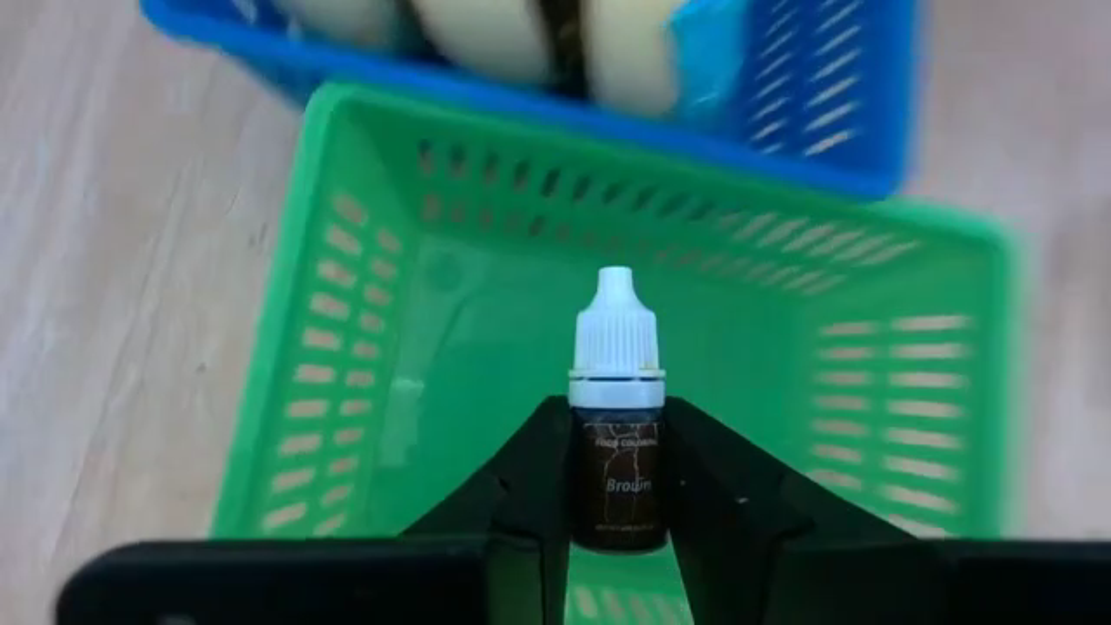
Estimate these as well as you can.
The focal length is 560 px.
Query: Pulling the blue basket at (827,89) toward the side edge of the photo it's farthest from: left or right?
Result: left
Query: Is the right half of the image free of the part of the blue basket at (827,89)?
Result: no
